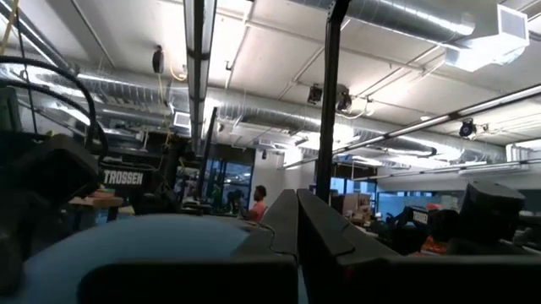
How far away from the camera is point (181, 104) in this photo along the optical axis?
4.228 metres

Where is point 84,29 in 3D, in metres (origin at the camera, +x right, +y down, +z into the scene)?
(-2.236, -1.482, 3.212)

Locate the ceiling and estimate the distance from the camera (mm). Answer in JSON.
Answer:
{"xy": [279, 69], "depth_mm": 3600}

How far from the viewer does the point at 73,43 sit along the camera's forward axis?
349.1cm

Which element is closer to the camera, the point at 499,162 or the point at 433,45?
the point at 433,45

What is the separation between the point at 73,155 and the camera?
24.7 cm

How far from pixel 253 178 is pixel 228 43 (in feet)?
8.174

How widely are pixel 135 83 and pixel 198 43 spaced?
219.8 centimetres

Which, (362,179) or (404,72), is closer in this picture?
(404,72)

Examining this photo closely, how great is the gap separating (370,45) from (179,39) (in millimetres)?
2179

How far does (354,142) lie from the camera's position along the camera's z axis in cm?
499.2

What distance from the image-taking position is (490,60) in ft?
7.928

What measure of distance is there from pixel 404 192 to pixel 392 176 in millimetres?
343

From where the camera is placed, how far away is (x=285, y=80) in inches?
150.37

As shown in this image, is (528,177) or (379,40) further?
(528,177)

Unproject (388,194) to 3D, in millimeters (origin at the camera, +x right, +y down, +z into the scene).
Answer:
(2125, 730, 5025)

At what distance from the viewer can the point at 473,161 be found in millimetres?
5095

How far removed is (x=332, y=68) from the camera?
0.884m
